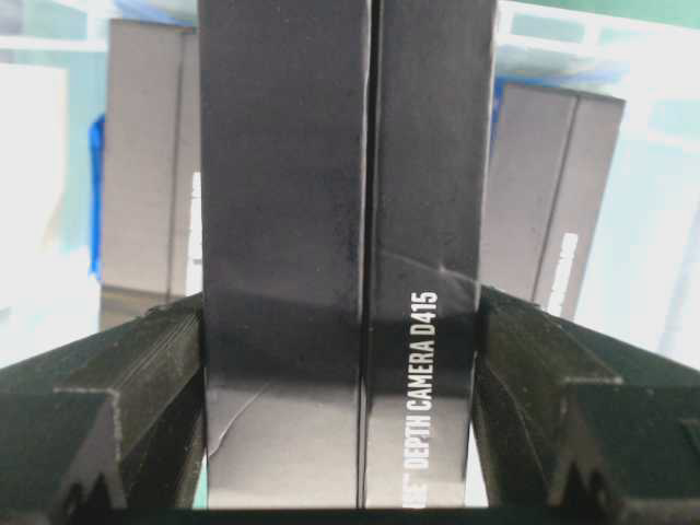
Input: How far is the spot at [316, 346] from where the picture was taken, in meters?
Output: approximately 0.123 meters
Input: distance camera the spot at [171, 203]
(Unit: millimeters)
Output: approximately 308 millimeters
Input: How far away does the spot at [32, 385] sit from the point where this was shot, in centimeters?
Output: approximately 9.5 centimeters
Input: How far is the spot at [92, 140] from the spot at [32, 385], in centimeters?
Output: approximately 29.3 centimeters
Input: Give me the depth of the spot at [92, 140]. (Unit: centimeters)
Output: approximately 36.3 centimeters
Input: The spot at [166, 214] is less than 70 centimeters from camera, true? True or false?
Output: true
